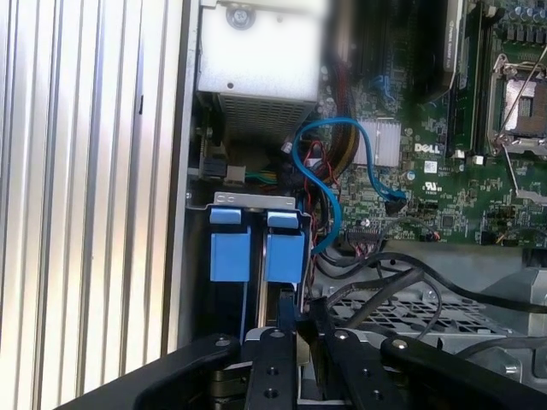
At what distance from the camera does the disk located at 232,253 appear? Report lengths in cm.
18.2cm
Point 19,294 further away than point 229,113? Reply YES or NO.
YES
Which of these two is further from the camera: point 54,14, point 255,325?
point 54,14
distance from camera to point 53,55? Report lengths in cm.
31.3cm
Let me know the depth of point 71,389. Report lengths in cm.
32.2cm
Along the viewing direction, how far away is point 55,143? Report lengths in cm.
31.5cm
